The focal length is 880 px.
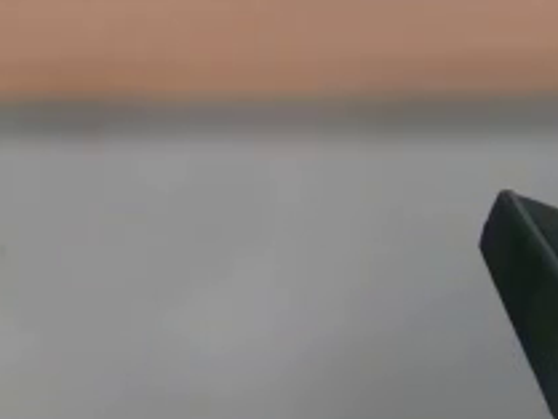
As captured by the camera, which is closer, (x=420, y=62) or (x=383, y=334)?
(x=420, y=62)

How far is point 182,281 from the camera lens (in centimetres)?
36.9

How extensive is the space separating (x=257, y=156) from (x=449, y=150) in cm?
7.3

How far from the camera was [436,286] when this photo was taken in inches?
15.36

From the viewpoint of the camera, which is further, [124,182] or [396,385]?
[396,385]

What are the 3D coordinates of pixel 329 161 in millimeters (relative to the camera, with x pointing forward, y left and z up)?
(343, -18, 18)

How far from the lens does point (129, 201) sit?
340 mm

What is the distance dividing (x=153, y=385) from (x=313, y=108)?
16.0cm

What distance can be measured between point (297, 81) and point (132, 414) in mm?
194

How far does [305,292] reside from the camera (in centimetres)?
38.2

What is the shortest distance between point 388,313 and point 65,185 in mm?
156

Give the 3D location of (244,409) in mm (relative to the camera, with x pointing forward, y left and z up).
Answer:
(422, 18, -98)

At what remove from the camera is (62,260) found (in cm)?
35.3

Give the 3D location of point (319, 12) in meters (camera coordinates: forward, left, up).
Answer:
(0.342, -0.013, 0.075)

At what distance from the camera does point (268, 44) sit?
311 mm

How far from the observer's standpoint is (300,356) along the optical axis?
1.327 feet

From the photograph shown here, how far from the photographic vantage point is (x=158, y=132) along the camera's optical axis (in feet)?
1.063

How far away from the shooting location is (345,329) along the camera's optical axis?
398 mm

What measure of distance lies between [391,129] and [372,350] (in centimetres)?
11.8

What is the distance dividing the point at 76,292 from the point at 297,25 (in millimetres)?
143

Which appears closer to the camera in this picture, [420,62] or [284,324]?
[420,62]
